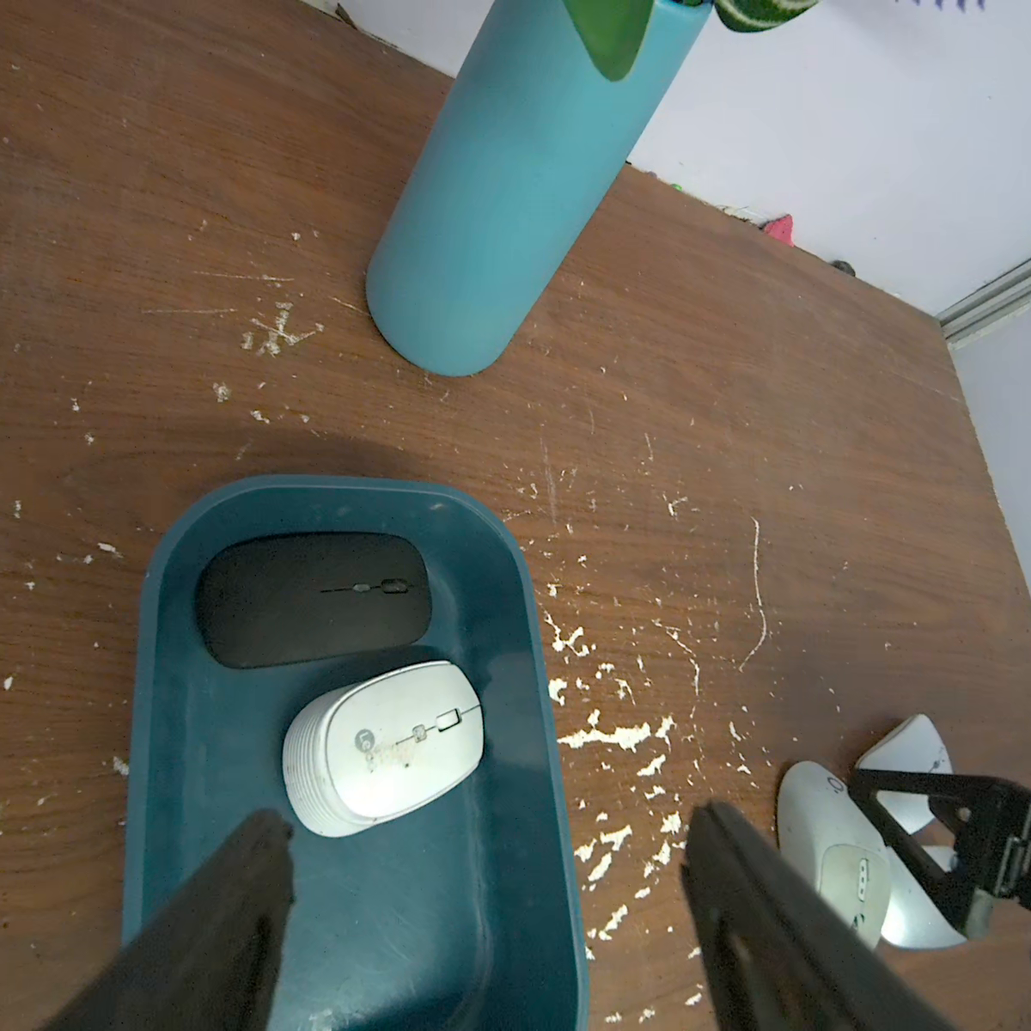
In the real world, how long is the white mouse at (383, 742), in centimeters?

9.5

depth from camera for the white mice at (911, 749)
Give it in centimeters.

42.7

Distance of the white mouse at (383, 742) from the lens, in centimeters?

25.4

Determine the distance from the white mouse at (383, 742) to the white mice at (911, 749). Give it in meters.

0.407

